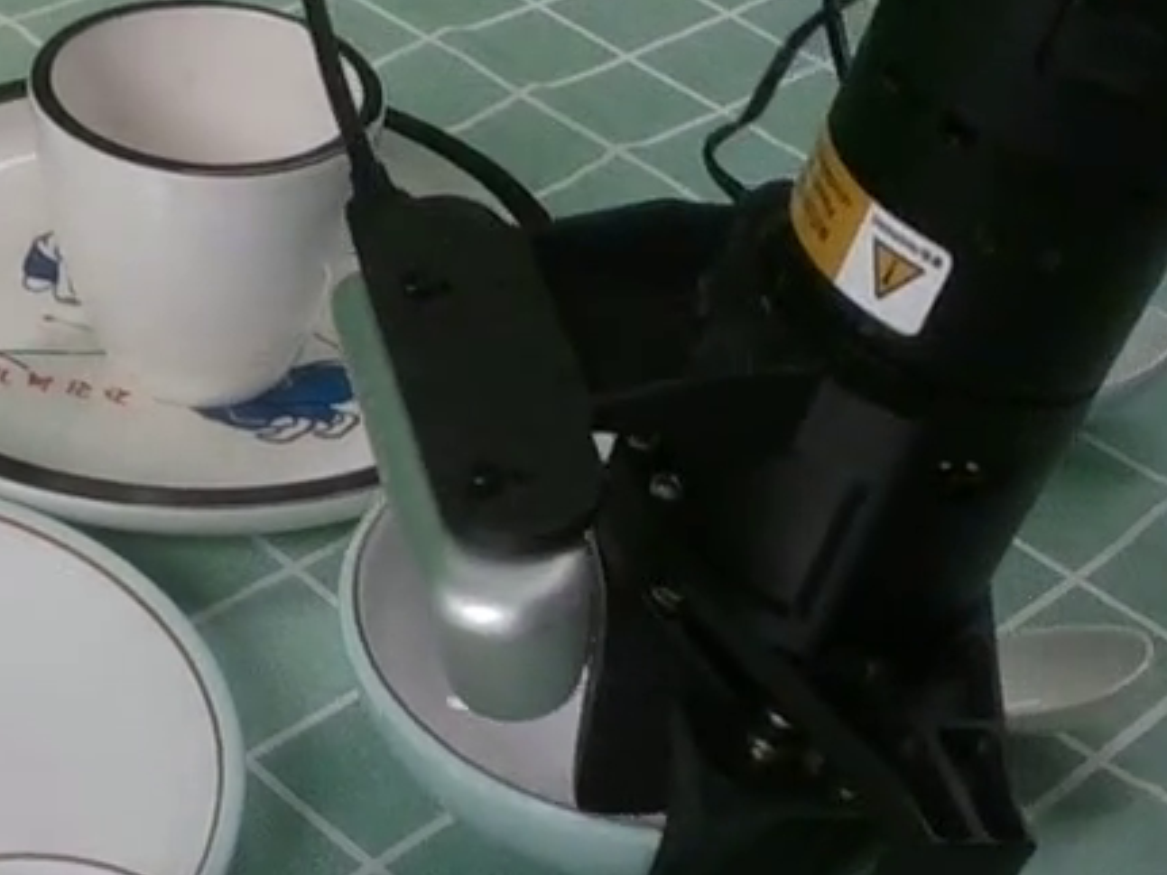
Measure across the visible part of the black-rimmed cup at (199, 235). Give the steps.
Physical size ≈ 9.4 cm
Edge pixels: (175, 1), (217, 405)
Apparent size = √((217 - 175)² + (405 - 1)²) = 406 px
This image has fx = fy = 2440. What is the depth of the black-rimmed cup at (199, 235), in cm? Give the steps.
Distance from the camera = focal length × physical size / apparent size = 2440 × 9.4 / 406 = 56.5 cm
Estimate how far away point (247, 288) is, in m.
0.550
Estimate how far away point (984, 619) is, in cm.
41.3
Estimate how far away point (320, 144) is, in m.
0.555
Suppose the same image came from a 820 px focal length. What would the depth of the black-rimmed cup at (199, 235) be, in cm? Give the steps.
Distance from the camera = focal length × physical size / apparent size = 820 × 9.4 / 406 = 19.0 cm
